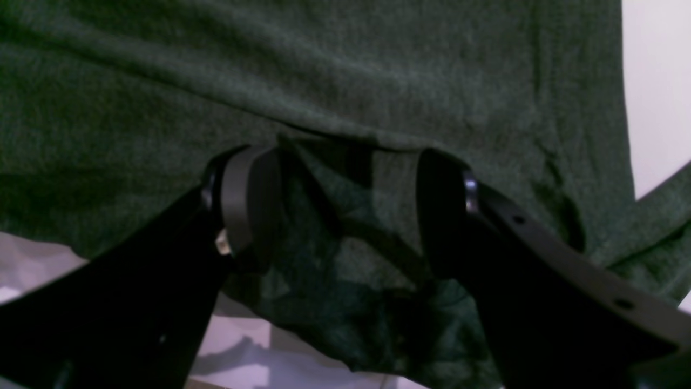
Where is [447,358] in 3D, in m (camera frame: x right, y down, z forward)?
(0.044, 0.071, 0.128)

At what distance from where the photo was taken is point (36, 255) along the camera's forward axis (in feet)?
0.463

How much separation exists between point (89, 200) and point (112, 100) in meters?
0.037

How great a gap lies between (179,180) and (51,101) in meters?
0.052

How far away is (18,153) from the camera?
98 millimetres

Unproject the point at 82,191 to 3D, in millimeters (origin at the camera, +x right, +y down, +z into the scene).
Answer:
(-95, -1, 106)

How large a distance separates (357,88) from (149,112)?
0.252ft

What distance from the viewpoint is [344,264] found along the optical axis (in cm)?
12.7

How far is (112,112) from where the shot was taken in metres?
0.107

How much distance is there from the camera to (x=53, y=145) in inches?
3.94

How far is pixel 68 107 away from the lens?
0.342 feet

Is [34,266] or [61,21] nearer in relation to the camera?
[61,21]

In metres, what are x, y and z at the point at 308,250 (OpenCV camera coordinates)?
(-0.015, 0.023, 0.122)

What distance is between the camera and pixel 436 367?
0.129 meters

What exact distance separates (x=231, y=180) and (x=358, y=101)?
0.209 ft

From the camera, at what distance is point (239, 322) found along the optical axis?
0.494 feet

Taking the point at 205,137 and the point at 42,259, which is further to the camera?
the point at 42,259

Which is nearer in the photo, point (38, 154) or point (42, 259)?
point (38, 154)

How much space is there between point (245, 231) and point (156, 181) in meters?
0.054

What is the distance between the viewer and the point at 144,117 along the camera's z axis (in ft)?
0.348

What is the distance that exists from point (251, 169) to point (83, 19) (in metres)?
0.090
